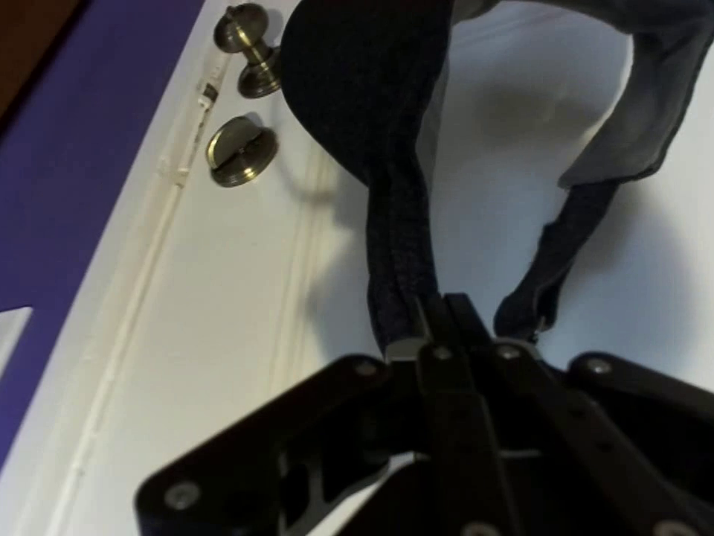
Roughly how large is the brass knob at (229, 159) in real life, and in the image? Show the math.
Physical span ~ 5.8 cm
Edges: (212, 177), (262, 127)
Span in pixels = sqrt((262 - 212)**2 + (177 - 127)**2) = 71 px
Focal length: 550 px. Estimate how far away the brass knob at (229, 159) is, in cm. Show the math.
Depth = focal length * physical span / span in pixels = 550 * 5.8 / 71 = 44.9 cm
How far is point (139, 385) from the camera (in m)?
0.36
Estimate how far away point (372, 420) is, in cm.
11.9
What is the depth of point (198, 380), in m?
0.34
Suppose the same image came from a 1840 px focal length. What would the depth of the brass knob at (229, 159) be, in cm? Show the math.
Depth = focal length * physical span / span in pixels = 1840 * 5.8 / 71 = 150.3 cm
